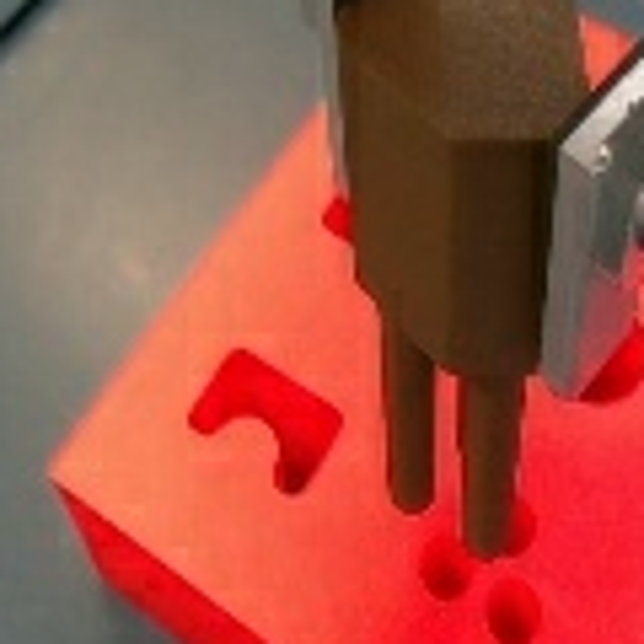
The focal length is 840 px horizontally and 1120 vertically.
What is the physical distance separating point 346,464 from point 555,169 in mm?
136

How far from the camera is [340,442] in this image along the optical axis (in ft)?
0.80

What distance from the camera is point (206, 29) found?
0.43 meters

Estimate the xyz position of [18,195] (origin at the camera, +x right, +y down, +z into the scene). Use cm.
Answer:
(-12.8, -4.0, 38.2)

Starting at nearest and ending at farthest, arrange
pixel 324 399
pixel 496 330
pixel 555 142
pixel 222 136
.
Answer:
pixel 555 142 < pixel 496 330 < pixel 324 399 < pixel 222 136

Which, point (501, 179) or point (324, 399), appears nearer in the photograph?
point (501, 179)

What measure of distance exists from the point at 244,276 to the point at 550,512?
115 millimetres

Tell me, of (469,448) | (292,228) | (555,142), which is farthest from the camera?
(292,228)

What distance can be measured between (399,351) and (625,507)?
10.0 cm

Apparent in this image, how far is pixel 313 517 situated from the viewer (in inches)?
9.17

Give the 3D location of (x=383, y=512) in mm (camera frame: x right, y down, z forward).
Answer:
(17, 40, 231)

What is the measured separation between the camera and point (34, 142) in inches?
15.70

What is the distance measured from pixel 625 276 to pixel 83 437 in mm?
180

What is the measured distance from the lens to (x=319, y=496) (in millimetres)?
236

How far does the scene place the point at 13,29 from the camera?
442 mm

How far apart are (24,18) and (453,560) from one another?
326 mm

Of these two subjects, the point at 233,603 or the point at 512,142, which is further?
the point at 233,603

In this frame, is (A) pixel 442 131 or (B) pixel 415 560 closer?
(A) pixel 442 131

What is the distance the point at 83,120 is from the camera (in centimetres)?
40.3

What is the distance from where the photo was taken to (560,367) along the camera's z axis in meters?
0.13

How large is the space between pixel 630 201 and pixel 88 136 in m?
0.33

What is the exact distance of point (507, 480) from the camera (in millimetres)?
168

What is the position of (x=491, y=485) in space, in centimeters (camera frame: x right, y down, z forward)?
(3.5, 2.5, 16.8)
